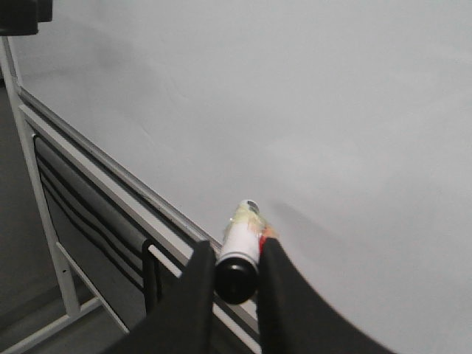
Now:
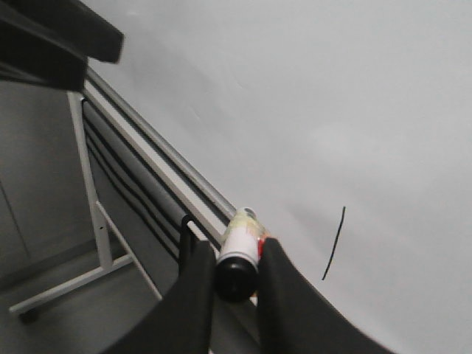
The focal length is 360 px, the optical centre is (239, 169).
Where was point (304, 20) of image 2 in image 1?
[232, 26]
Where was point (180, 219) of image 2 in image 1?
[140, 245]
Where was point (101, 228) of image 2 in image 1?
[64, 271]
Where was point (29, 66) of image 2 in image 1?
out of view
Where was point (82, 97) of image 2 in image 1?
[33, 133]
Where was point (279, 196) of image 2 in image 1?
[231, 202]
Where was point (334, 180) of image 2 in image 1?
[279, 176]
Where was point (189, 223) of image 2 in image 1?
[150, 247]
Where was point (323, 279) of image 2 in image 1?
hidden
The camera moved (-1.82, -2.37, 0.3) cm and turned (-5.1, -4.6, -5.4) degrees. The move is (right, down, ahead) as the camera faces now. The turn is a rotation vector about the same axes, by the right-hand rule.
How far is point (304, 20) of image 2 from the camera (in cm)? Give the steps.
Same point in image 1: (232, 26)
Lens distortion: small
Corrected for the turn = (232, 26) rotated by (5.1, 4.6, 5.4) degrees = (277, -12)
Disparity in y = -12 - 20 = -32 px
Pixels from centre = -12 - 169 = -181 px
Depth = (focal length × move down - pixels from centre × move ahead) / disparity = (360 × (-2.37) - (-181) × 0.3) / (-32) = (-853.2 - (-54.3)) / (-32) = -798.9 / (-32) = 25.0 cm
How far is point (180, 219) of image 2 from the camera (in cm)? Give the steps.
Same point in image 1: (140, 245)
Lens distortion: small
Corrected for the turn = (140, 245) rotated by (5.1, 4.6, 5.4) degrees = (167, 203)
Disparity in y = 203 - 219 = -16 px
Pixels from centre = 203 - 169 = 34 px
Depth = (focal length × move down - pixels from centre × move ahead) / disparity = (360 × (-2.37) - 34 × 0.3) / (-16) = (-853.2 - 10.2) / (-16) = -863.4 / (-16) = 54.0 cm
